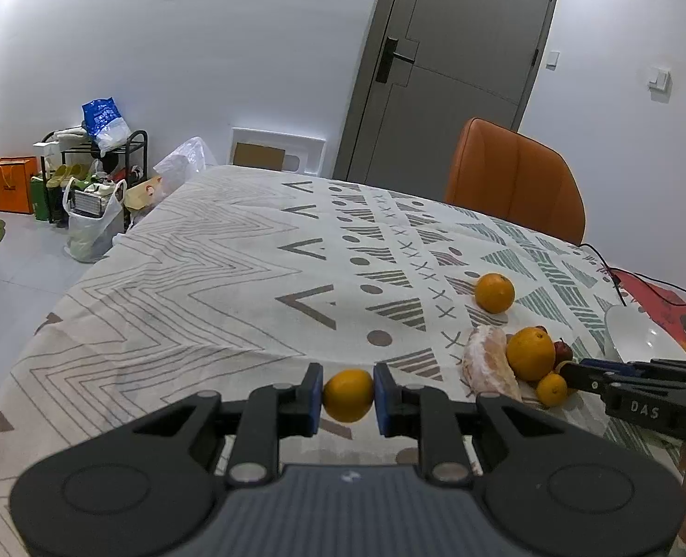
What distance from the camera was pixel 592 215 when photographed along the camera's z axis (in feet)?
3.436

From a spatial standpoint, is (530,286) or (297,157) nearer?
(530,286)

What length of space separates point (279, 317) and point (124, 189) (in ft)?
4.903

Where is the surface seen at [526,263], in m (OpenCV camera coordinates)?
(0.244, -0.022, 0.413)

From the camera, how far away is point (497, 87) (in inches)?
56.53

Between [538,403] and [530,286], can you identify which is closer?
[538,403]

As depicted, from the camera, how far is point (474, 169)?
27.46 inches

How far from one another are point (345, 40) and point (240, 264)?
1.500m

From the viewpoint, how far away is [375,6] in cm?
121.0

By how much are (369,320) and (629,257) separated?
44.17 inches

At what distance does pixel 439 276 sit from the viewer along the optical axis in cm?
32.4

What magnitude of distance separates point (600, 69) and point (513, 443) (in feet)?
5.302

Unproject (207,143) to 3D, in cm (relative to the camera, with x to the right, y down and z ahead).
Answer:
(-67.3, -67.4, 152.7)

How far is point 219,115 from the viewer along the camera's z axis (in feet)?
4.798

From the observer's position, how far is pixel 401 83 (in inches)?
56.58

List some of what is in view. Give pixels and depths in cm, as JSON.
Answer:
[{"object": "patterned tablecloth", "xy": [191, 268], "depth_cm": 25.2}]

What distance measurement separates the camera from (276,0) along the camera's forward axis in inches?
45.92

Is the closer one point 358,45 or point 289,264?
point 289,264
